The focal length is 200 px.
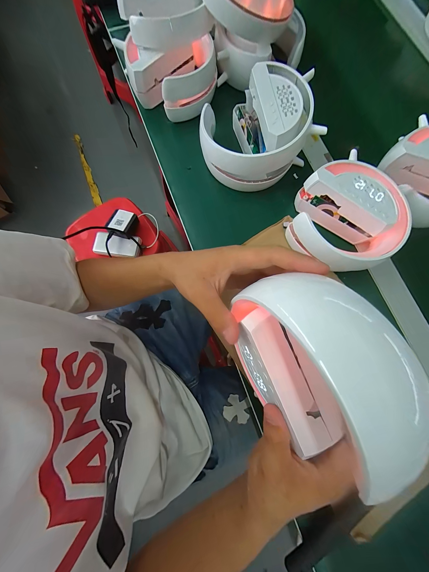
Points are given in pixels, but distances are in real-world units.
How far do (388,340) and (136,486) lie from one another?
340 mm

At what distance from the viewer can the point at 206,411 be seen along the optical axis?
0.40 meters

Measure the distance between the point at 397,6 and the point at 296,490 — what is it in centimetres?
90.8

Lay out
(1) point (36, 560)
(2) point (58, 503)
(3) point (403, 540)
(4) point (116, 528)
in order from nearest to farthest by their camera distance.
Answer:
1. (1) point (36, 560)
2. (2) point (58, 503)
3. (4) point (116, 528)
4. (3) point (403, 540)

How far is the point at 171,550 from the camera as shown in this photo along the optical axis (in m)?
0.24

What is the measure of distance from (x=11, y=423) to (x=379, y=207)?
0.45 m

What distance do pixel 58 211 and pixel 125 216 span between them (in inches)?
44.24

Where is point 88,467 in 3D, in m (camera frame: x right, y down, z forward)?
(-0.122, 0.177, 0.197)

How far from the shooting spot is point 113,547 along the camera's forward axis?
8.16 inches

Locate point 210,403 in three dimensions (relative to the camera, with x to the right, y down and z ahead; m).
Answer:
(-0.008, 0.238, 0.410)

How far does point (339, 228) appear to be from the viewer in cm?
31.4

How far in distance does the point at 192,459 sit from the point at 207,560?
154mm

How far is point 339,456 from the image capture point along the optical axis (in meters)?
0.17

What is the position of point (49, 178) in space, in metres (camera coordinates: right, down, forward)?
(-1.025, -0.669, 1.255)

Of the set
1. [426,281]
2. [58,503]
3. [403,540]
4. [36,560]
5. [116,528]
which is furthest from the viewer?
[426,281]

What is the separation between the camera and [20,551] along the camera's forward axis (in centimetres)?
13.6

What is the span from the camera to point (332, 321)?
13.2cm

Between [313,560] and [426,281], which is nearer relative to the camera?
[313,560]

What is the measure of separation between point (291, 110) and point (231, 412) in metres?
0.52

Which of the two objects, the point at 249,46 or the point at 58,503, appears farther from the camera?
the point at 249,46

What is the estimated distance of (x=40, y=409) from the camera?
175mm

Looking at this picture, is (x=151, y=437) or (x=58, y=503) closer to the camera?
(x=58, y=503)

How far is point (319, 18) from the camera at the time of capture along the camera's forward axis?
67.4 cm
